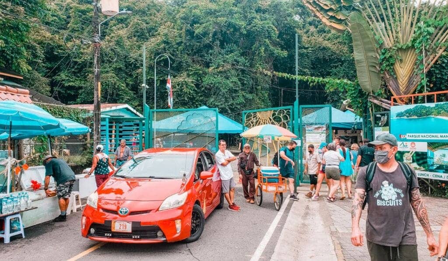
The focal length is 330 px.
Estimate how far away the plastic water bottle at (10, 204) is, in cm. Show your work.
Endpoints: (9, 197), (10, 212)
Real span ≈ 28.4 cm
Span in the image = sqrt((10 - 9)^2 + (212 - 197)^2) = 15 px
Distance from the camera = focal length * real span / span in the image = 330 * 28.4 / 15 = 624.8 cm
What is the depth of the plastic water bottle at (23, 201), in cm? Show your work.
Endpoints: (24, 192), (23, 209)
Real span ≈ 33.1 cm
Span in the image = sqrt((24 - 23)^2 + (209 - 192)^2) = 17 px
Distance from the camera = focal length * real span / span in the image = 330 * 33.1 / 17 = 642.5 cm
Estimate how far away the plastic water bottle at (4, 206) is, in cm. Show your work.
Endpoints: (4, 197), (3, 213)
Real span ≈ 29.7 cm
Span in the image = sqrt((4 - 3)^2 + (213 - 197)^2) = 16 px
Distance from the camera = focal length * real span / span in the image = 330 * 29.7 / 16 = 612.6 cm
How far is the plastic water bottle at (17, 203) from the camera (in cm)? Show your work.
Endpoints: (18, 193), (18, 211)
Real span ≈ 32.8 cm
Span in the image = 211 - 193 = 18 px
Distance from the camera = focal length * real span / span in the image = 330 * 32.8 / 18 = 601.3 cm
